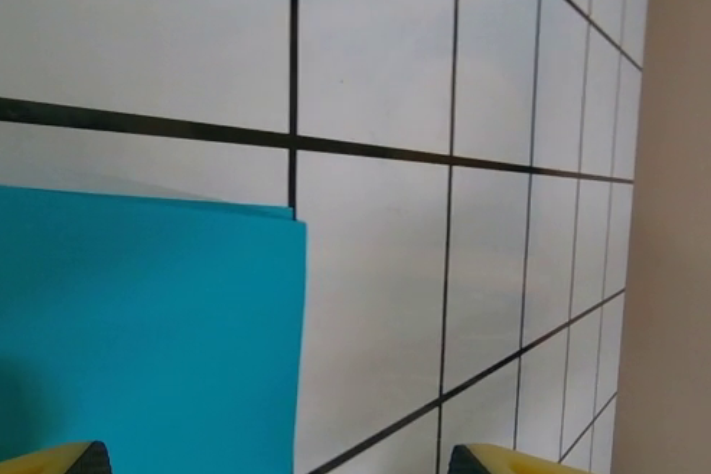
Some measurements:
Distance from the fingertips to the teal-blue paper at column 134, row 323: 44 millimetres.
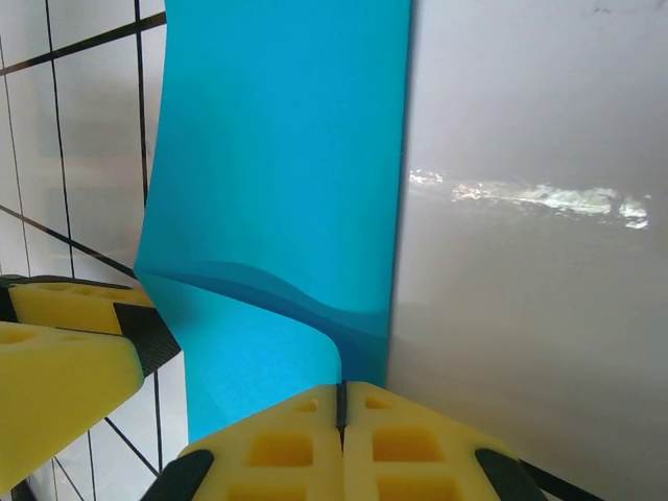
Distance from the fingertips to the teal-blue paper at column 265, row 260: 46 millimetres.
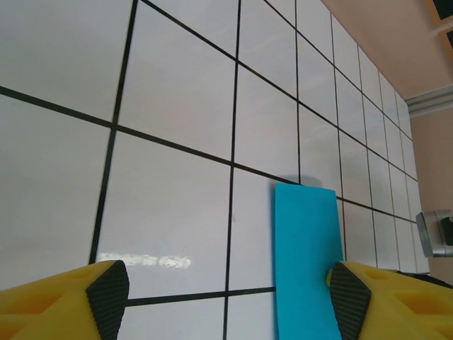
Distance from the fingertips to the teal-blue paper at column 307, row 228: 204 millimetres.
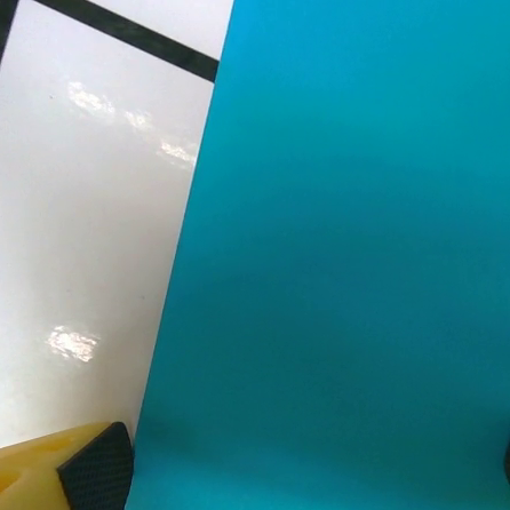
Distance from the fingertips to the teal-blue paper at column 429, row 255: 44 millimetres.
